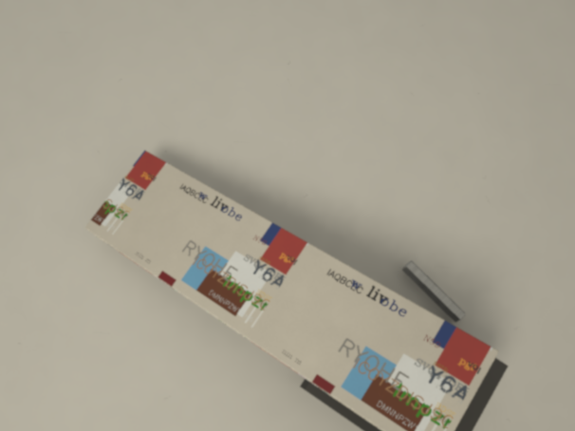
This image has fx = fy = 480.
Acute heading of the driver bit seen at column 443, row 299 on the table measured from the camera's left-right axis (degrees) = 46
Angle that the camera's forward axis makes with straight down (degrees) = 18
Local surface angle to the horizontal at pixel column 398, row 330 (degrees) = 12
